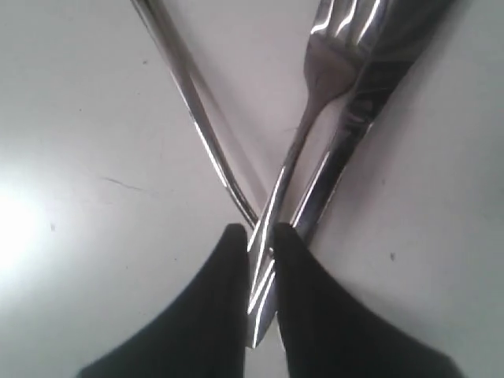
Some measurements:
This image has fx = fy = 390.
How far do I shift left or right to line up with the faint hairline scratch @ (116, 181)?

For the fingers to line up with the faint hairline scratch @ (116, 181), the hand should shift 3.1in to the left.

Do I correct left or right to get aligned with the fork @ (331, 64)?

Compared with the jaws, the fork @ (331, 64) is off to the right.

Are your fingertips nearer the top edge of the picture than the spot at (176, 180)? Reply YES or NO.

NO.

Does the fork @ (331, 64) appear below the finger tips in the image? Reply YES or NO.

NO.

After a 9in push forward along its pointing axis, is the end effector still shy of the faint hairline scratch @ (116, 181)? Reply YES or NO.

NO

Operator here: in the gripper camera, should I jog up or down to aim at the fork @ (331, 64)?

In this camera frame, the fingers aim at the fork @ (331, 64) once they move up.

